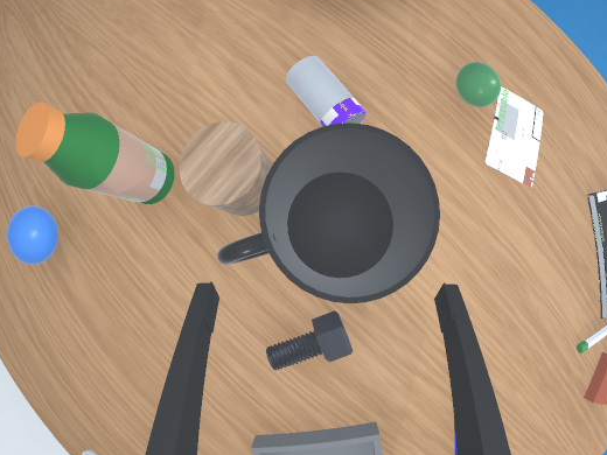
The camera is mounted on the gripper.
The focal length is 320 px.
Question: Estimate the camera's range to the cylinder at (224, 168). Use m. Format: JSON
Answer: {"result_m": 0.184}

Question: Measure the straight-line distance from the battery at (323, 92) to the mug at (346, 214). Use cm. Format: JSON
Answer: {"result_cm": 9.2}

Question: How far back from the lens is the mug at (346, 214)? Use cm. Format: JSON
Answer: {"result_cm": 23.7}

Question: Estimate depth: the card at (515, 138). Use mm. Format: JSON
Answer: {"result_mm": 235}

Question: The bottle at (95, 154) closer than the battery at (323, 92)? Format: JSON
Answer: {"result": true}

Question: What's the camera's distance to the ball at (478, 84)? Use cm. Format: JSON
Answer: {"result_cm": 20.6}

